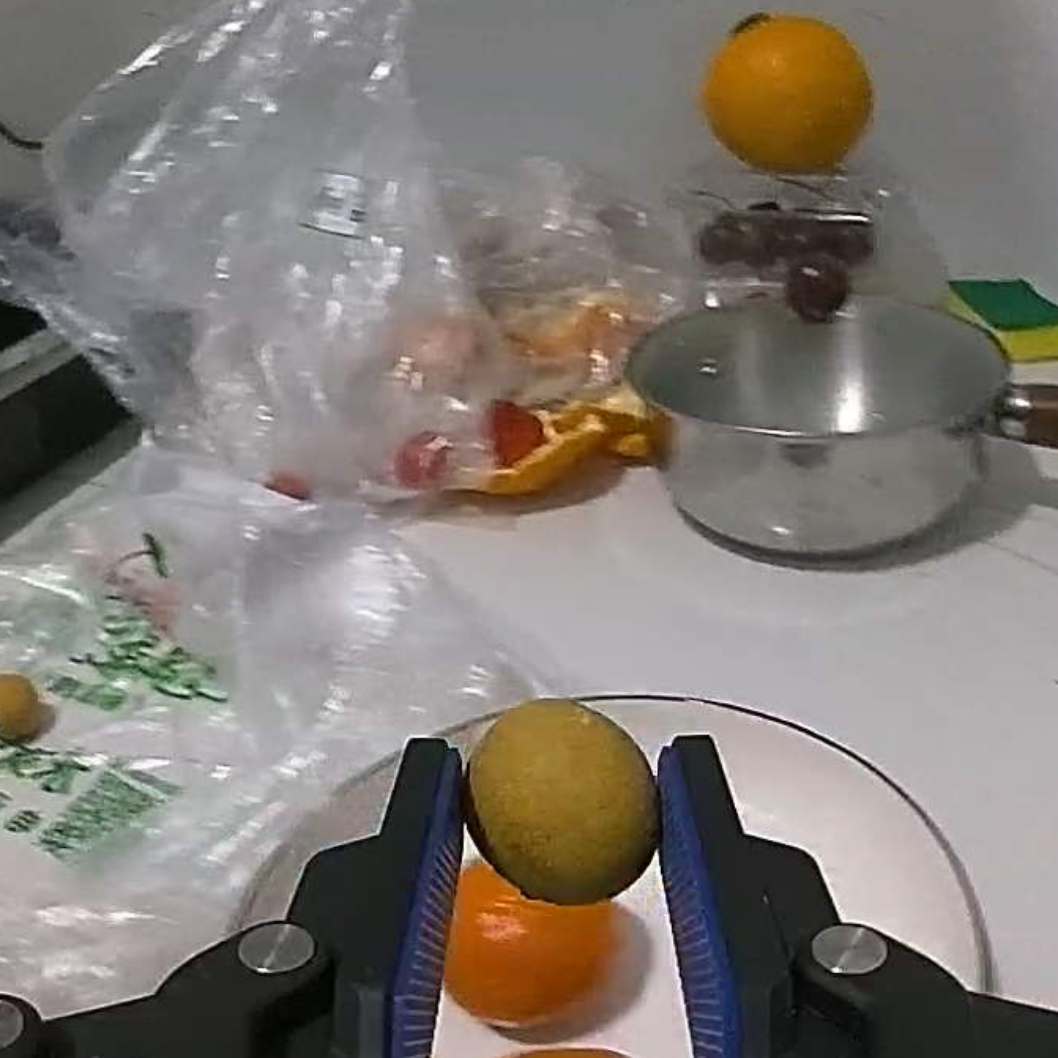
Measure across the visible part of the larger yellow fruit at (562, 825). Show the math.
Physical span ≈ 2.6 cm
Endpoints: (562, 700), (562, 904)
Apparent span = 904 - 700 = 204 px
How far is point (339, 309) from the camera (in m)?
0.446
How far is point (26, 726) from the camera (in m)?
0.337
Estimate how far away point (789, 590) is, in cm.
37.3
